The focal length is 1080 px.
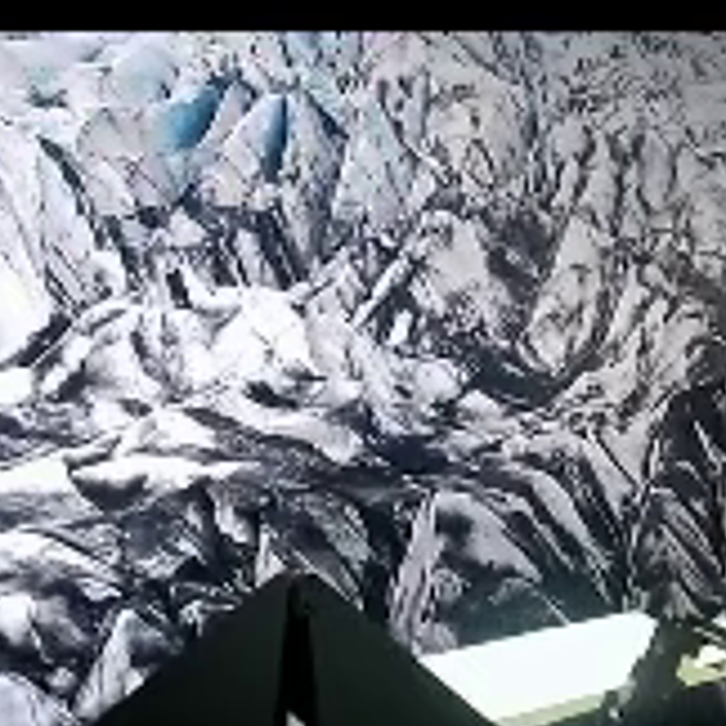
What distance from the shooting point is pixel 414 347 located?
1.969 ft

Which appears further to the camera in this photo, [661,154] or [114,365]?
[661,154]

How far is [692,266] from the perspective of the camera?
729 mm

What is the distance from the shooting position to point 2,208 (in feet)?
1.626

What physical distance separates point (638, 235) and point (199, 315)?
12.45 inches

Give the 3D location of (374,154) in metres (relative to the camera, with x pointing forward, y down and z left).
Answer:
(0.616, -0.117, -0.006)

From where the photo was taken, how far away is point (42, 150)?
513 millimetres

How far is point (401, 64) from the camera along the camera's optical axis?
0.643m

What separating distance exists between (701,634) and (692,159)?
316 millimetres

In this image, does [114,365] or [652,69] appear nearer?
[114,365]

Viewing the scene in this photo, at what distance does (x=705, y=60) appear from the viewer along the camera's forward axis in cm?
78.8

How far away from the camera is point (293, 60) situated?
0.603 meters

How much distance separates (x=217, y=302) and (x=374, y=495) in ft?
0.426

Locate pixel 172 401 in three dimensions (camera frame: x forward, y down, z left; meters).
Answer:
(0.519, 0.018, 0.092)

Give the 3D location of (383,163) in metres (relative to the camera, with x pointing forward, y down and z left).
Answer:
(0.618, -0.112, -0.011)

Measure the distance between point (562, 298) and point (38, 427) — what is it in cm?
33.2

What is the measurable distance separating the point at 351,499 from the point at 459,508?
0.067m

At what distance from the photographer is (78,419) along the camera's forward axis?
49.2cm

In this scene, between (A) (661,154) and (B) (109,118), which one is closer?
(B) (109,118)

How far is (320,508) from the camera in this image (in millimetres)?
547

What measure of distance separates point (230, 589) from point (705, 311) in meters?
0.384
